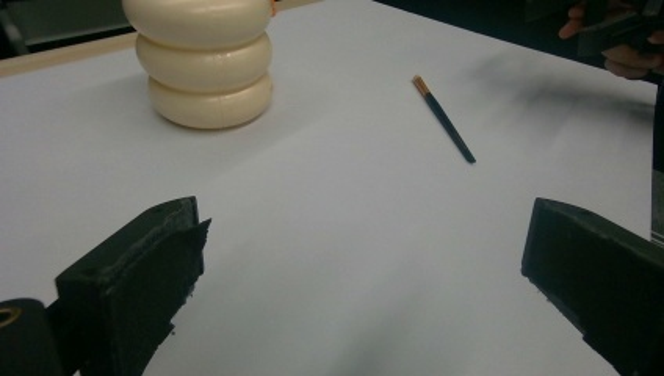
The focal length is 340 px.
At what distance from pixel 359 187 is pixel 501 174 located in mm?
125

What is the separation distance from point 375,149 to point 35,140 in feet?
0.85

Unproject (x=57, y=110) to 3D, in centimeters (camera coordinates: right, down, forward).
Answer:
(-22.8, -6.4, 27.9)

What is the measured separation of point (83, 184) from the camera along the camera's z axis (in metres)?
0.22

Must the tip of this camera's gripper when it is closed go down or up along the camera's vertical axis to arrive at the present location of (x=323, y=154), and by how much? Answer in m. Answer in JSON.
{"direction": "up", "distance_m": 0.035}

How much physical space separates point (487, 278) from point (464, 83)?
0.901 feet

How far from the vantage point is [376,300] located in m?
0.19

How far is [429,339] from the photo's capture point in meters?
0.17

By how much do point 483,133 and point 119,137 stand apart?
317 millimetres

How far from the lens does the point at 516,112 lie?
366 mm

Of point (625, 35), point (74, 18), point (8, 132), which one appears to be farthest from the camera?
point (74, 18)

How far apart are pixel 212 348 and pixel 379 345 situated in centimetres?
8.1

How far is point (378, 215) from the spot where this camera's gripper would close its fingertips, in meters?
0.12

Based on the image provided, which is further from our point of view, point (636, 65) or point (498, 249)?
point (636, 65)

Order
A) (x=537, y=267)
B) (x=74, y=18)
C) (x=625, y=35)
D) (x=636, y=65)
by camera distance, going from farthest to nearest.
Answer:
(x=74, y=18)
(x=636, y=65)
(x=625, y=35)
(x=537, y=267)

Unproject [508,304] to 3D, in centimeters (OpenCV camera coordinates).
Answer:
(10.1, 6.7, 19.4)

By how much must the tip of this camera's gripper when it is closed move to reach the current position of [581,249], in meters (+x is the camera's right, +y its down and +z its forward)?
(0.045, 0.006, -0.040)

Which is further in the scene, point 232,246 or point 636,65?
point 636,65

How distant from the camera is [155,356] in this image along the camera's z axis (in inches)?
6.03

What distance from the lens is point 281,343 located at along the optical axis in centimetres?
16.5

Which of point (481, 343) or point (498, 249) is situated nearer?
point (481, 343)

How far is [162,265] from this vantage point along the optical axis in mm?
71

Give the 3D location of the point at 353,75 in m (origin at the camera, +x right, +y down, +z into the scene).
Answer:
(0.024, -0.128, 0.387)

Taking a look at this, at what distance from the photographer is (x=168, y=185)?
232mm

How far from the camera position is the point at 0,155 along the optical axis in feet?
0.77

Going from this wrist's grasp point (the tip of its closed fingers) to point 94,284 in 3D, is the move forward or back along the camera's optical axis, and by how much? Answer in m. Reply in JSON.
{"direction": "back", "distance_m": 0.058}

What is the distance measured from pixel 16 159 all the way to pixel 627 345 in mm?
327
